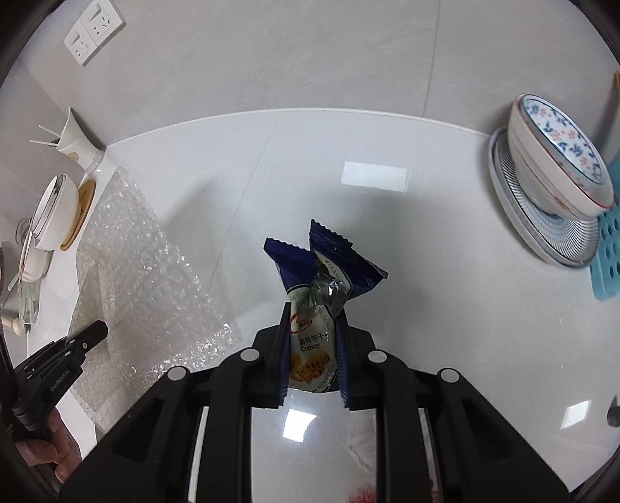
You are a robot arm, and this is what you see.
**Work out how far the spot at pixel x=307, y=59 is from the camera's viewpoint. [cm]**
21.2 cm

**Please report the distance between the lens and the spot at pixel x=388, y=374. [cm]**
6.6 cm

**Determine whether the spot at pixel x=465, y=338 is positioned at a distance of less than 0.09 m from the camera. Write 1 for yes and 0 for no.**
0

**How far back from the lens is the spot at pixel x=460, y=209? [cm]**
20.5 cm

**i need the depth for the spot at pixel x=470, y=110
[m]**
0.212 m

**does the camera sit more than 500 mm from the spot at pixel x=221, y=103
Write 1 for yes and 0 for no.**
0

